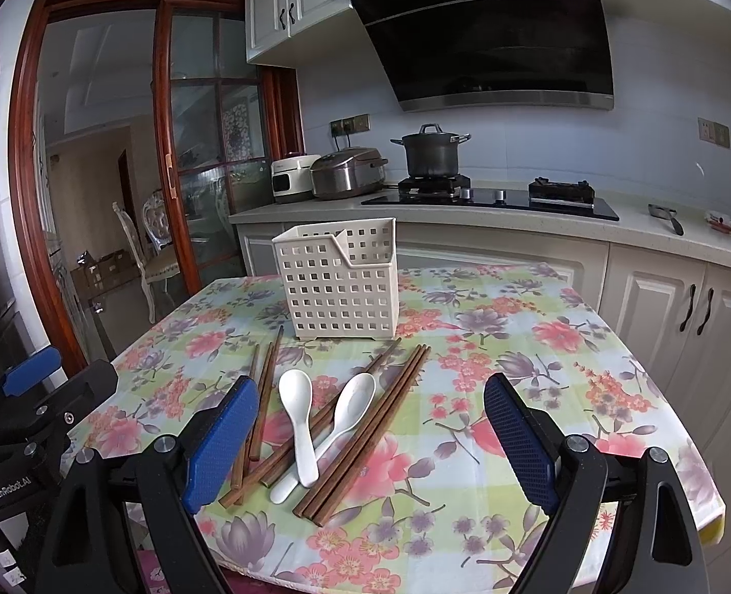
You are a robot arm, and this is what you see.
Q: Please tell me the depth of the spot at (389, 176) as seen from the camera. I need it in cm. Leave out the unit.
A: 149.6
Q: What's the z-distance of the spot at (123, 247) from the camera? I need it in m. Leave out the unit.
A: 4.601
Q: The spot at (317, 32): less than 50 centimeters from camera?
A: no
